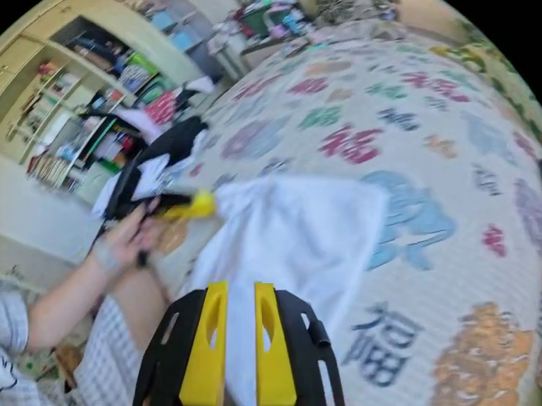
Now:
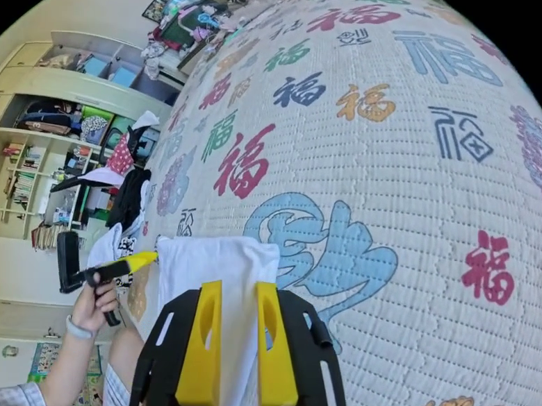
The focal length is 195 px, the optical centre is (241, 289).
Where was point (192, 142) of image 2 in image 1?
[282, 113]
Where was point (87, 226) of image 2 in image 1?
[88, 170]
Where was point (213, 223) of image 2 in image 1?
[320, 171]
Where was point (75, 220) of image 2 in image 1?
[79, 160]
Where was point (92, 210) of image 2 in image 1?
[97, 157]
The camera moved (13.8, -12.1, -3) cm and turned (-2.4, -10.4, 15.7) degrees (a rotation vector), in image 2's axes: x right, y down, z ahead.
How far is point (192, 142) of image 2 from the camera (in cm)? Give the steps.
In image 1: (282, 113)
Lens distortion: too large to triangulate
Estimated depth ~ 31.9 cm
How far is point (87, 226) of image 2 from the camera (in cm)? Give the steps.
In image 1: (88, 170)
Lens distortion: too large to triangulate
Estimated depth ~ 158.5 cm
